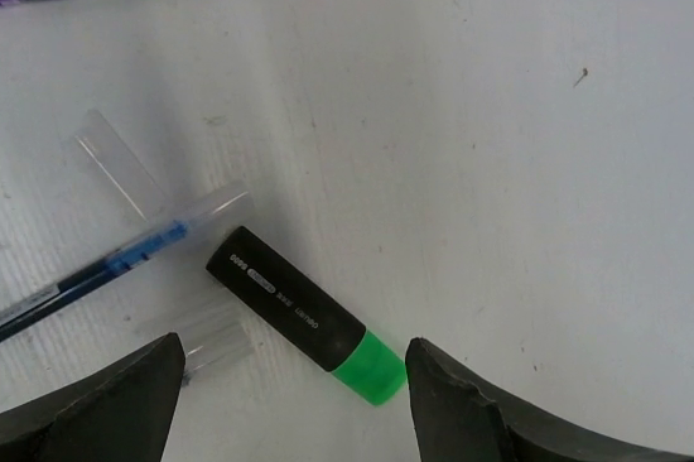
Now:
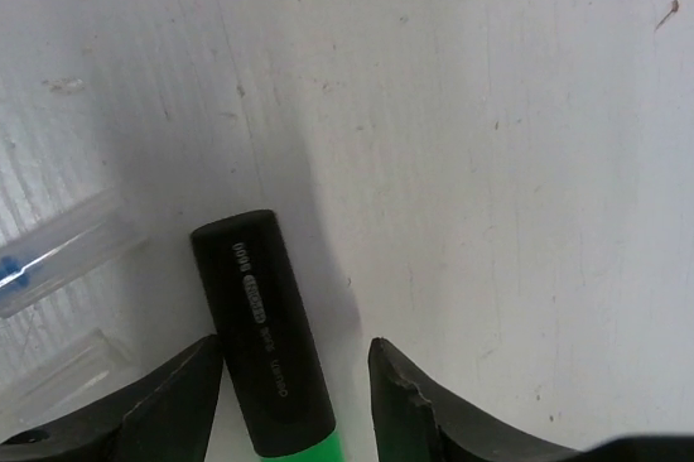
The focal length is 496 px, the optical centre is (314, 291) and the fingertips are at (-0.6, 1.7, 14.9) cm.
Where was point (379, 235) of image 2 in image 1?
[400, 217]
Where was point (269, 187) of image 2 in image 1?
[328, 183]
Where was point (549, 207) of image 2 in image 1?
[516, 202]
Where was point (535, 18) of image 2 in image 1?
[493, 80]
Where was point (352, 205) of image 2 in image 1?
[381, 196]
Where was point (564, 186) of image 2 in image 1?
[525, 188]
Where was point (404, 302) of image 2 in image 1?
[419, 267]
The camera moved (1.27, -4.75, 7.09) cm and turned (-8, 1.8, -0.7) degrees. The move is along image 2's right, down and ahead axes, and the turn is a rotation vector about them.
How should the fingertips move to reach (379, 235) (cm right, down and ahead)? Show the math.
In image 1: (400, 217)
Lens distortion: small
Without the rotation = (400, 217) rotated by (8, -1.8, 0.7) degrees = (388, 146)
Disparity in y = 146 − 235 = -89 px
Pixels from centre = 146 − 291 = -145 px
Depth = (focal length × move down − pixels from centre × move ahead) ÷ disparity = (496 × (-4.75) − (-145) × 7.09) ÷ (-89) = (-2356 − (-1028.05)) ÷ (-89) = -1327.95 ÷ (-89) = 14.9 cm
Right of the camera = (x − centre x) × depth ÷ focal length = (379 − 314) × 14.9 ÷ 496 = 2.0 cm
Down from the camera = (y − centre y) × depth ÷ focal length = (235 − 291) × 14.9 ÷ 496 = -1.7 cm
From the fingertips = (right, down, depth) − fingertips = (2.0, -1.7, 14.9) − (-0.6, 1.7, 14.9) = (2.6, -3.4, 0.0) cm
Between the fingers? no
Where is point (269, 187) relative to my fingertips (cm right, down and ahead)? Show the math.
In image 1: (328, 183)
Lens distortion: small
Without the rotation = (328, 183) rotated by (8, -1.8, 0.7) degrees = (314, 108)
Disparity in y = 108 − 187 = -79 px
Pixels from centre = 108 − 291 = -183 px
Depth = (focal length × move down − pixels from centre × move ahead) ÷ disparity = (496 × (-4.75) − (-183) × 7.09) ÷ (-79) = (-2356 − (-1297.47)) ÷ (-79) = -1058.53 ÷ (-79) = 13.4 cm
Right of the camera = (x − centre x) × depth ÷ focal length = (269 − 314) × 13.4 ÷ 496 = -1.2 cm
Down from the camera = (y − centre y) × depth ÷ focal length = (187 − 291) × 13.4 ÷ 496 = -2.8 cm
From the fingertips = (right, down, depth) − fingertips = (-1.2, -2.8, 13.4) − (-0.6, 1.7, 14.9) = (-0.6, -4.5, -1.5) cm
Between the fingers? no
